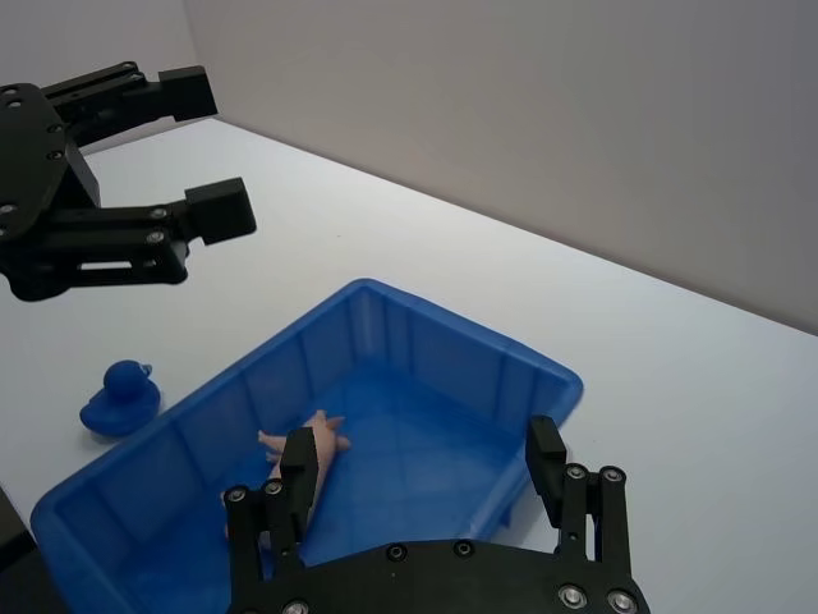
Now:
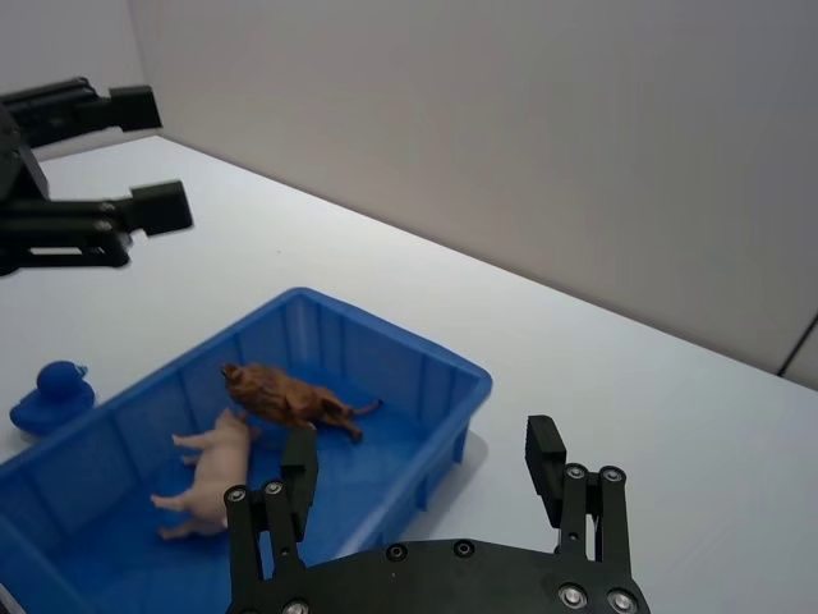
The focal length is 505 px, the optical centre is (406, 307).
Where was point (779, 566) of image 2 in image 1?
out of view
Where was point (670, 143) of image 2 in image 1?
[794, 99]
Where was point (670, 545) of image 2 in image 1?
[804, 583]
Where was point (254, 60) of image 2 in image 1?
[310, 36]
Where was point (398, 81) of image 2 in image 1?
[463, 47]
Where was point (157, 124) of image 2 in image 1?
[213, 111]
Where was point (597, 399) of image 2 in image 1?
[699, 401]
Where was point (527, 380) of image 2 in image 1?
[615, 378]
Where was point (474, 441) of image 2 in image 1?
hidden
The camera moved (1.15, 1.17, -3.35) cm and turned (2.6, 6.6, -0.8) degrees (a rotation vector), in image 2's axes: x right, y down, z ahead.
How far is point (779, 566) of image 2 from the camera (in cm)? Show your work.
Same point in image 1: out of view, so can't triangulate
Depth ~ 31.1 cm
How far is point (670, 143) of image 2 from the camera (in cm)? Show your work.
Same point in image 1: (794, 99)
Lens distortion: small
With the camera's turn undone = (794, 99) rotated by (-2.6, -6.6, 0.8) degrees = (706, 144)
Parallax in x = 706 - 670 = 36 px
Pixels from centre = 706 - 406 = 300 px
Depth = (focal length * move right - pixels from centre * move ahead) / parallax = (505 * 1.15 - 300 * (-3.35)) / 36 = (580.75 - (-1005)) / 36 = 1585.75 / 36 = 44.0 cm
